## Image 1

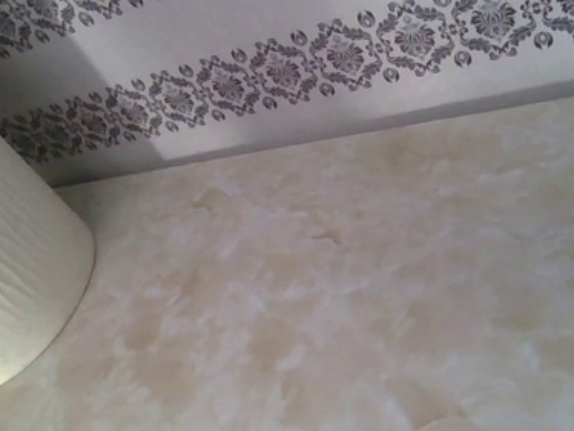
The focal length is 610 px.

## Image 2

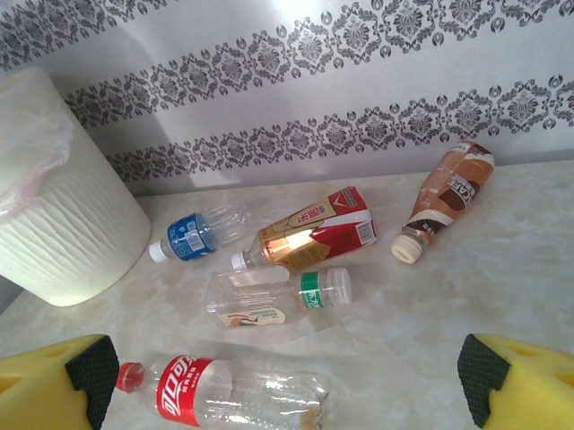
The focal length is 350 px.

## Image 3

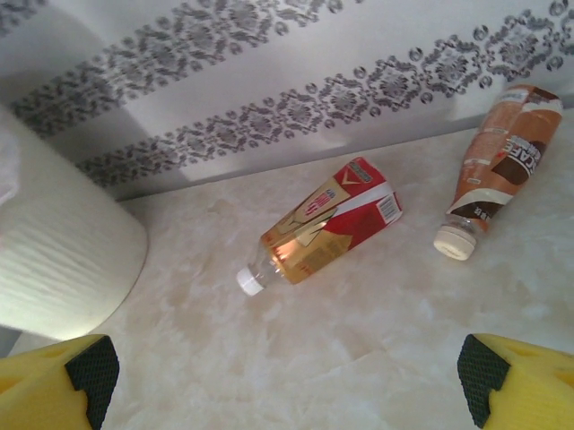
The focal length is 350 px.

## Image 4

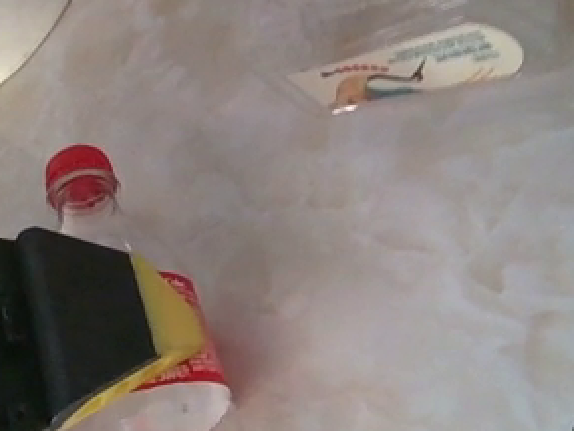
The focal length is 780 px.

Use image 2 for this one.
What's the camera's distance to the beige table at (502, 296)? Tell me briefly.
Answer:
Maybe 13.6 in.
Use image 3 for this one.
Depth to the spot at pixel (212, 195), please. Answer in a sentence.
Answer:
I'd say 22.2 in.
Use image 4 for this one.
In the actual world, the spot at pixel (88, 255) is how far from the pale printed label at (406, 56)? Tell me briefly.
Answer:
Estimated: 4.7 in.
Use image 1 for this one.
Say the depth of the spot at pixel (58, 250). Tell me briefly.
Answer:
22.3 in, roughly.
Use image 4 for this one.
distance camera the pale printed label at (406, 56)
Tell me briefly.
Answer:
10.1 in.
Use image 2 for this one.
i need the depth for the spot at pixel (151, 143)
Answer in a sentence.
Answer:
It's about 25.7 in away.
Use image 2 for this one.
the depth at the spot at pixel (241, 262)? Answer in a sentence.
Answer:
The spot at pixel (241, 262) sits about 17.5 in away.
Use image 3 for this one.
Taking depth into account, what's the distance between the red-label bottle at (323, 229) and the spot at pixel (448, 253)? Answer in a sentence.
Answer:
That's roughly 4.5 in.
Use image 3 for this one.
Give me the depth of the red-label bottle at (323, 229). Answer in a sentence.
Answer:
The red-label bottle at (323, 229) sits about 13.3 in away.
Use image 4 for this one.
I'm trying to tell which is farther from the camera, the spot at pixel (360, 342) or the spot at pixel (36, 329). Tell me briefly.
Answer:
The spot at pixel (360, 342), by depth.
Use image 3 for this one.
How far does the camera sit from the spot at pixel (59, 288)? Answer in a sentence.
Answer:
Its depth is about 17.6 in.
